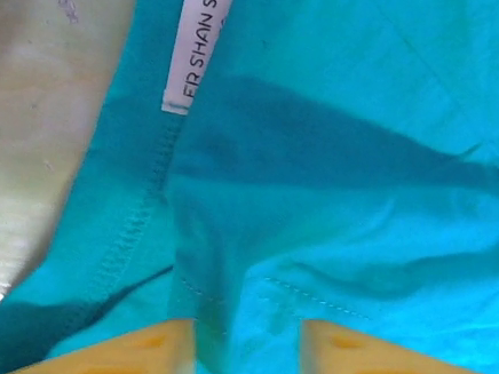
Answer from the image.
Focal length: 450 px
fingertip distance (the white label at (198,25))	7.3 centimetres
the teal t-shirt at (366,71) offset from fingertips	3.8 centimetres right, 3.0 centimetres up and 7.5 centimetres forward
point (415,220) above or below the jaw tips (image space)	above
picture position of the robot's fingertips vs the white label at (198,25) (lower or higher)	lower
